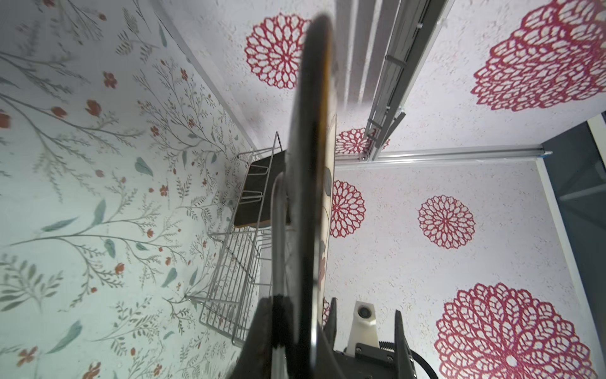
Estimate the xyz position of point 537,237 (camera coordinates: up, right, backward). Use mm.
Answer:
(-146, 796, -669)

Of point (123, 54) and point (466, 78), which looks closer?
point (123, 54)

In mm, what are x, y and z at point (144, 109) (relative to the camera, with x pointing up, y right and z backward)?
(100, -192, -289)

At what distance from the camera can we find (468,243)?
70.1 cm

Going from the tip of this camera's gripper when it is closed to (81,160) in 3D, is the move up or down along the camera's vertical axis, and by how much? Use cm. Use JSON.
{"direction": "up", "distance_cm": 7.7}

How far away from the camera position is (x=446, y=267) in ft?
2.277

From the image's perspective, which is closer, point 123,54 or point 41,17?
point 41,17

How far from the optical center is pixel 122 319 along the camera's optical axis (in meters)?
0.252

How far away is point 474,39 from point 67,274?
2.170ft

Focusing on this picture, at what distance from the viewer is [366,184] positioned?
82.1cm

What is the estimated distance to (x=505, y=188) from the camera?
2.371 ft

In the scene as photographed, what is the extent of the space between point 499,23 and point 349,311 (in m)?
0.755

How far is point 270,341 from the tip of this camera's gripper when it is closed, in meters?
0.026

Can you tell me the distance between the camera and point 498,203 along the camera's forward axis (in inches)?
28.17

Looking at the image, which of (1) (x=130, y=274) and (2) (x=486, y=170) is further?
(2) (x=486, y=170)

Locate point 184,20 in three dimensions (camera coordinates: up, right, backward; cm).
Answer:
(27.5, -17.5, -37.1)

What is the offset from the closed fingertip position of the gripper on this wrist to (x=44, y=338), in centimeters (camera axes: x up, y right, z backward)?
(-7.1, -20.7, -8.9)

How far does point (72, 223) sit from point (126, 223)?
56 millimetres

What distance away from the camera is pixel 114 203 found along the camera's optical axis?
0.807 feet

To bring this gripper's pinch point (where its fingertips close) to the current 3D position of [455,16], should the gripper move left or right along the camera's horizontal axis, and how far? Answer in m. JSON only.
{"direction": "right", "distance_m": 0.281}

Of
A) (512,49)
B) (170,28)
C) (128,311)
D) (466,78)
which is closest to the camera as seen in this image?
(128,311)

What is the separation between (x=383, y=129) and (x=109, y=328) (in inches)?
20.14

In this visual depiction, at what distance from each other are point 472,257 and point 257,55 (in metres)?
0.852

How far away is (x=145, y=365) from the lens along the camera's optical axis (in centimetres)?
28.1

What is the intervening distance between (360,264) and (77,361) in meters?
0.722

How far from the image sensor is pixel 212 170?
454mm

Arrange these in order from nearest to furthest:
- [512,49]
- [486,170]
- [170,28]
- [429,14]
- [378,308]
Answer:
[429,14] → [170,28] → [512,49] → [378,308] → [486,170]
